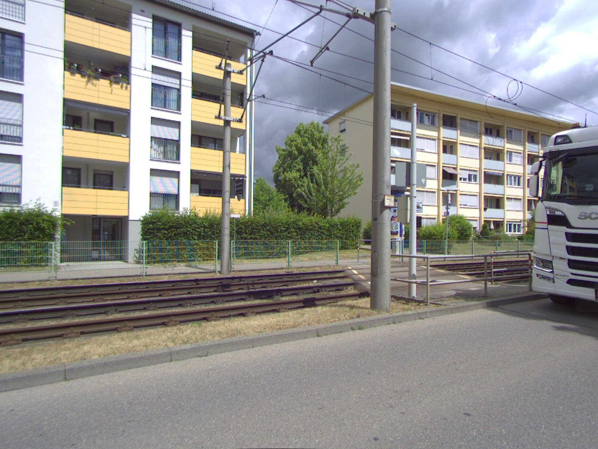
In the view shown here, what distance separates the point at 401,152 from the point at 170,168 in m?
24.1

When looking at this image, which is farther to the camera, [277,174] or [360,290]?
[277,174]

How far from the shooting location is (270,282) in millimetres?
11042

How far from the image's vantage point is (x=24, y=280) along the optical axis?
9692mm

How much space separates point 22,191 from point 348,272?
49.9 feet

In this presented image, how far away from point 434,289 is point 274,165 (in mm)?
43824

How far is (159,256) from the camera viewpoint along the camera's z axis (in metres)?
17.1

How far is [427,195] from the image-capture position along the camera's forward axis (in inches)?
1526

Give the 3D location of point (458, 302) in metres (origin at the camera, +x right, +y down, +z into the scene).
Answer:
(2.92, 1.38, 6.94)

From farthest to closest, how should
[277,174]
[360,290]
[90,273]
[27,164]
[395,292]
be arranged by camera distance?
[277,174]
[27,164]
[90,273]
[360,290]
[395,292]

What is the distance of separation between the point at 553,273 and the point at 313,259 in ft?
35.7

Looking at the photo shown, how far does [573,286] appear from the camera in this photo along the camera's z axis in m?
6.84

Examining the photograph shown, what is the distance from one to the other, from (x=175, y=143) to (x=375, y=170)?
1670 cm

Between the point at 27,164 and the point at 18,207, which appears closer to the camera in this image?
the point at 18,207

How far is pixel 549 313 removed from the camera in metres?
6.92

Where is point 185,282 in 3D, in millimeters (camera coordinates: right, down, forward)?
(-3423, 1681, 10917)

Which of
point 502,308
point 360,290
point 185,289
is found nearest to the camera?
point 502,308

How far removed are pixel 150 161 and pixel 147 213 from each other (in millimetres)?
4395

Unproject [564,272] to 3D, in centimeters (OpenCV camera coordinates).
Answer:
(500, 88, 723)

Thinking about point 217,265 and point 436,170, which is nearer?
point 217,265

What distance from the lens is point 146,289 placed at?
8982 millimetres

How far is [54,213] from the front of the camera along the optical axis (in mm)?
14687

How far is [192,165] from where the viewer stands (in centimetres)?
2113
